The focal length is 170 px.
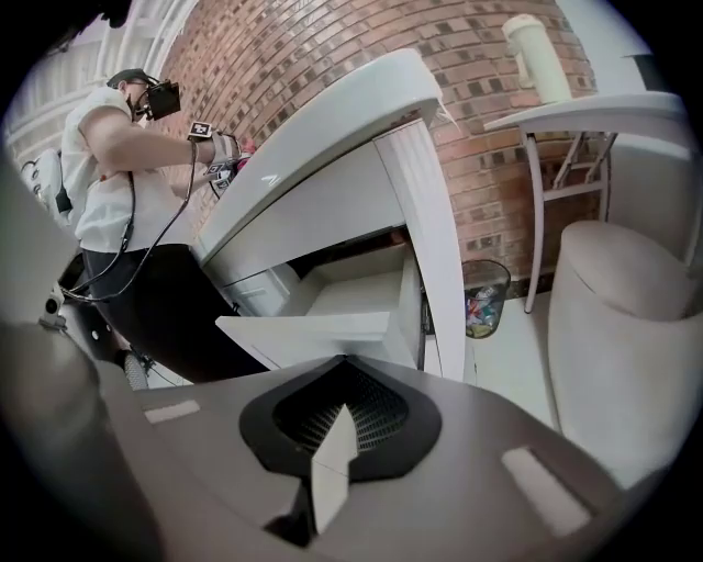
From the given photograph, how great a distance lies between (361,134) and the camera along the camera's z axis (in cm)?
12.9

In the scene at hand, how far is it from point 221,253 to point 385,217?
0.379 m

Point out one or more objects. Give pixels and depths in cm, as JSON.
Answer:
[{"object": "waste bin", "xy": [484, 293], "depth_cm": 46.5}]

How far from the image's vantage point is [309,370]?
0.083m

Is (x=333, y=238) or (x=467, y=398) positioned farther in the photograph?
(x=333, y=238)

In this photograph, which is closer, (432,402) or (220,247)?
(432,402)

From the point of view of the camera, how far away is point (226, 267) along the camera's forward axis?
0.359 meters

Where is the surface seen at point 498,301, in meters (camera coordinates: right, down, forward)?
(0.500, 0.093, 0.457)

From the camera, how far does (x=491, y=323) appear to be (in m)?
0.467

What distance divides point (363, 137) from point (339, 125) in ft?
0.080

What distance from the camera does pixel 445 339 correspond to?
0.237 meters

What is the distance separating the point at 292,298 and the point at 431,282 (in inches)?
9.91

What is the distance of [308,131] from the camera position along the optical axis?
0.428 feet

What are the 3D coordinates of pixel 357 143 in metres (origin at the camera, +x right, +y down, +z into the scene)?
(0.005, -0.128, 0.137)

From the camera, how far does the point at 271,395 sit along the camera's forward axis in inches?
2.20

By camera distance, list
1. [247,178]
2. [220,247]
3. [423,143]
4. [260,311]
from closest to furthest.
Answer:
[423,143]
[247,178]
[220,247]
[260,311]

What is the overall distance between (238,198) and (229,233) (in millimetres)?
93

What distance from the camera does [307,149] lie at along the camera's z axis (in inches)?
5.67
